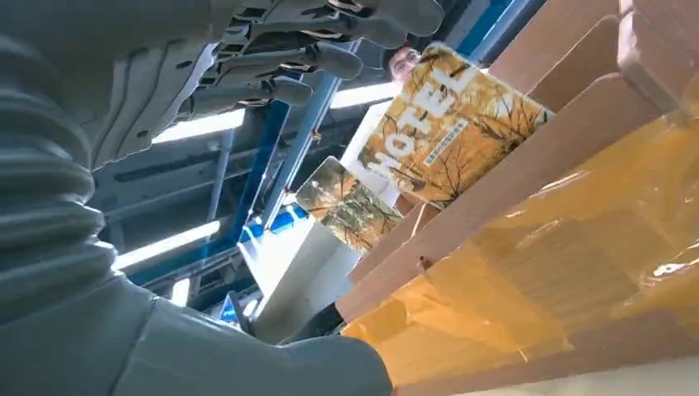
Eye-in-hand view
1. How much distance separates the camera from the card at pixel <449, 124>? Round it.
0.11 m
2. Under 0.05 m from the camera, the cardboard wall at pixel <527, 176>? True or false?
false
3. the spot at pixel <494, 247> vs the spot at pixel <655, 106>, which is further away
the spot at pixel <494, 247>
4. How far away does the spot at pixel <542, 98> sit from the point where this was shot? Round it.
0.12 m
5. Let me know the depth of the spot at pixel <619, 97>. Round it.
0.08 m
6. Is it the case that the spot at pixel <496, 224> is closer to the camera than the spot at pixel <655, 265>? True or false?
false
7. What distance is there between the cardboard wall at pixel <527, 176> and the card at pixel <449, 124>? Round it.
0.03 m
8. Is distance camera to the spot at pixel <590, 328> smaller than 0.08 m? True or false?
false
